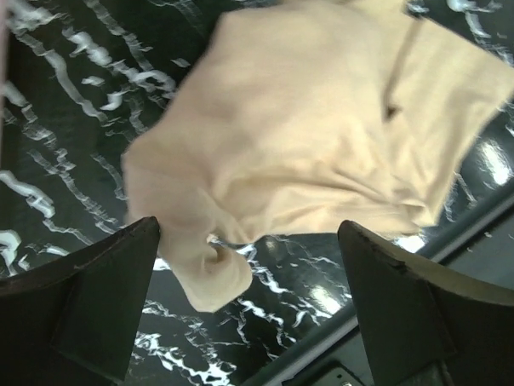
Distance from the fingertips to the cloth @ <277, 139>: 7.7 cm.
